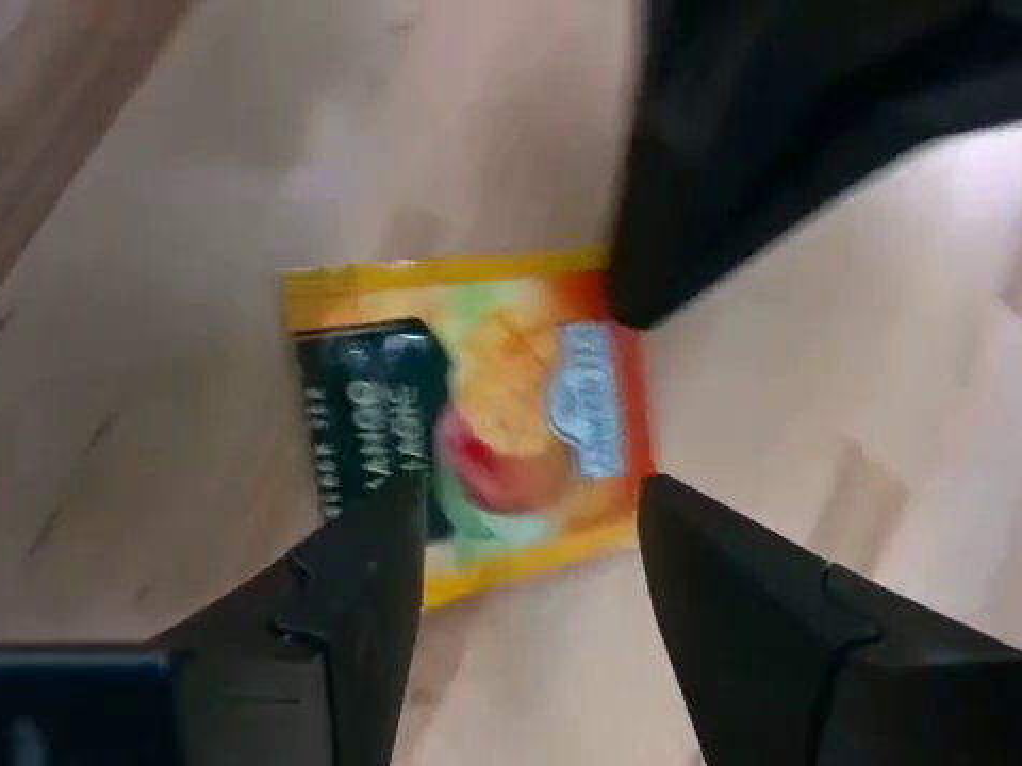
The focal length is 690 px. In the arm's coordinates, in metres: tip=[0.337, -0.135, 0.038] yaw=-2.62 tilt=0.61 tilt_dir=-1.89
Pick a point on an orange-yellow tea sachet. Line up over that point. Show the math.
Orange-yellow tea sachet: at (469, 435)
Spot straight below the gripper: (466, 491)
Offset right in the picture ≈ 0.001 m
Offset up in the picture ≈ 0.011 m
Picture right, in the arm's axes = (cos(yaw), sin(yaw)) = (cos(-2.62), sin(-2.62)) = (-0.867, -0.498)
Picture up, in the arm's axes = (-sin(yaw), cos(yaw)) = (0.498, -0.867)
Move = offset right * picture right + offset up * picture up = 0.001 * (-0.867, -0.498) + 0.011 * (0.498, -0.867) = (0.005, -0.010) m
New position = tip + move = (0.337, -0.135) + (0.005, -0.010) = (0.342, -0.145) m
Length of the move = sqrt(0.005^2 + (-0.010)^2) = 0.011 m
Lined up before the move (within 0.02 m)? 0.011 < 0.02, so yes
